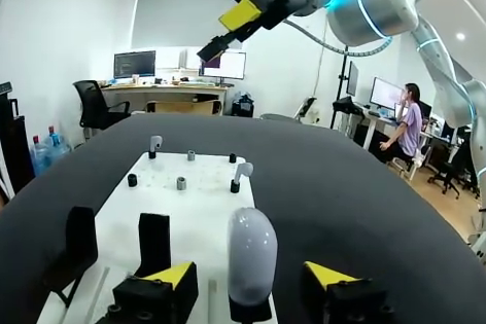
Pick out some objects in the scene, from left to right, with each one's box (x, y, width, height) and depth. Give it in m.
black office chair: [73, 80, 57, 50], 1.640 m
wooden desk: [102, 83, 127, 28], 2.277 m
computer monitor: [114, 50, 41, 29], 2.125 m
computer monitor: [199, 52, 47, 27], 2.177 m
grey rounded bulb: [228, 208, 50, 99], 0.094 m
computer monitor: [347, 62, 12, 35], 1.938 m
computer monitor: [370, 77, 33, 33], 2.191 m
computer monitor: [419, 101, 12, 18], 2.231 m

